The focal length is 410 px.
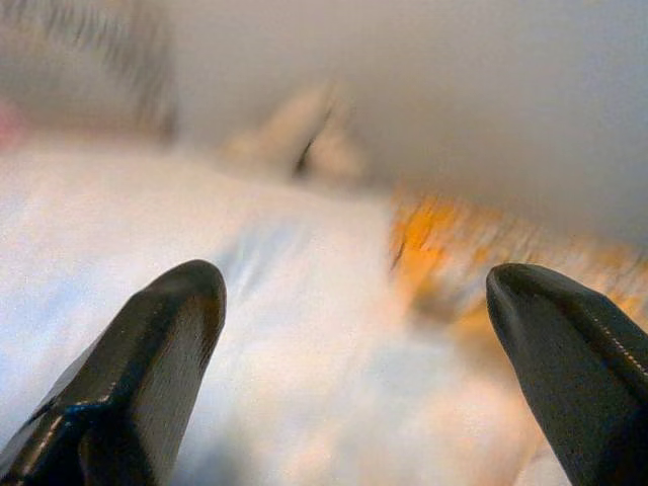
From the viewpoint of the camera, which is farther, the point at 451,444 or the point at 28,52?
the point at 28,52

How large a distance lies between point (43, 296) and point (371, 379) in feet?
0.746

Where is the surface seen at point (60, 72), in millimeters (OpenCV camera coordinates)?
(-617, -387, 953)

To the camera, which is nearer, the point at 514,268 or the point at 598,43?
the point at 514,268

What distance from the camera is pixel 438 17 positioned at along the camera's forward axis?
84.6cm

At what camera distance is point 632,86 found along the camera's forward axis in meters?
0.836

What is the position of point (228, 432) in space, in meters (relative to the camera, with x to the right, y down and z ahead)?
(-0.050, 0.098, 0.209)

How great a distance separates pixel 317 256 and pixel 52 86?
0.850 metres

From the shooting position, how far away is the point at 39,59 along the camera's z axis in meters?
0.897

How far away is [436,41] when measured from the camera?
0.874m

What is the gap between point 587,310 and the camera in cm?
7.3

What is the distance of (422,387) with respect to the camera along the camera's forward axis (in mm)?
276

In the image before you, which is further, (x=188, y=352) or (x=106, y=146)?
(x=106, y=146)

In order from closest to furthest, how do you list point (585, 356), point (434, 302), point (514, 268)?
point (585, 356), point (514, 268), point (434, 302)

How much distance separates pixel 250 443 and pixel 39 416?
0.556ft

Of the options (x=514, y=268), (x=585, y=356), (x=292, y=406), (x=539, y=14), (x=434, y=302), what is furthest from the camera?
(x=539, y=14)

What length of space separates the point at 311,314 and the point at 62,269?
19.4 centimetres

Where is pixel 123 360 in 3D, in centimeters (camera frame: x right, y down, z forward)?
(-3.1, 1.8, 6.2)

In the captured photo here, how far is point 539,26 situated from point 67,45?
102.7 centimetres

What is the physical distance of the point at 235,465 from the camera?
19.9 centimetres

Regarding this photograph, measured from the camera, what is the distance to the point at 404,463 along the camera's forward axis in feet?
0.738

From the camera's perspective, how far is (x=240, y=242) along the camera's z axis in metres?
0.468

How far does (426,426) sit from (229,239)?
0.985 ft
